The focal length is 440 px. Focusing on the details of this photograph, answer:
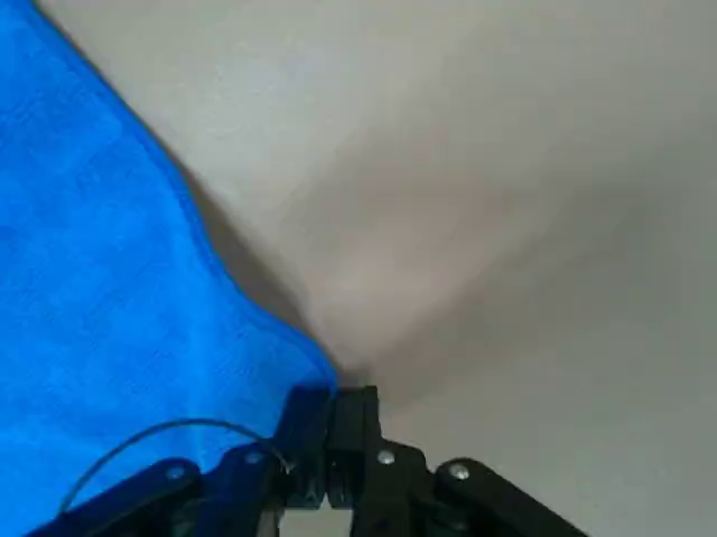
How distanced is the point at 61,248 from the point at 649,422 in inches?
9.40

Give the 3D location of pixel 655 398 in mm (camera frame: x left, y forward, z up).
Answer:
(-115, 168, -49)

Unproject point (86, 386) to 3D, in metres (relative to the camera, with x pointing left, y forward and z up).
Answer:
(0.115, 0.179, -0.047)

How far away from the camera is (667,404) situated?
0.553 ft

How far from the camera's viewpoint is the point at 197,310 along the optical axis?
0.545 feet

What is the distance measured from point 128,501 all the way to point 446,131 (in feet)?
0.441

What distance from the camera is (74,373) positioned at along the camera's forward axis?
178 millimetres

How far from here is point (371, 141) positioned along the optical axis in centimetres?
14.8

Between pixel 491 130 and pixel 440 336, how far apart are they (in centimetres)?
7.6

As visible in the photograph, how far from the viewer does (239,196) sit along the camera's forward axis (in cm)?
15.5

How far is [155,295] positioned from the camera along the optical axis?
0.543 feet

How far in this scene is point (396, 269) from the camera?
16.0cm

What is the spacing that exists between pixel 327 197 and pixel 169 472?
97 millimetres

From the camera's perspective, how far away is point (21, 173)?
0.510ft

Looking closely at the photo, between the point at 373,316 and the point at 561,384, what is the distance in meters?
0.079

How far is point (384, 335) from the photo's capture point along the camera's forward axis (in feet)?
0.548

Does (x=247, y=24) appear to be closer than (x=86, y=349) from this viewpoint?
Yes

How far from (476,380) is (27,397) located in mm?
188

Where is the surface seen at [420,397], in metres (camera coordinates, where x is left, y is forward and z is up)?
(-0.024, 0.174, -0.050)

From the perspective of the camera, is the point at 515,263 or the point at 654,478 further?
the point at 654,478

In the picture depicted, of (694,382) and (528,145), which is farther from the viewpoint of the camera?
(694,382)
